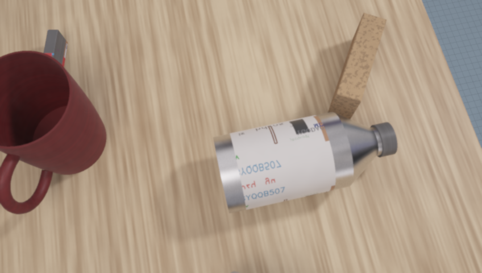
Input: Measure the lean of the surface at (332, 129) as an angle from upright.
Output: about 74 deg
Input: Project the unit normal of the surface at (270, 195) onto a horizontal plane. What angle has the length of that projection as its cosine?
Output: about 27 deg
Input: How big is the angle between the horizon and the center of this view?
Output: about 71 deg
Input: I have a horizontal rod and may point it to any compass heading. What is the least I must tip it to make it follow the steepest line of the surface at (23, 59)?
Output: about 90 deg
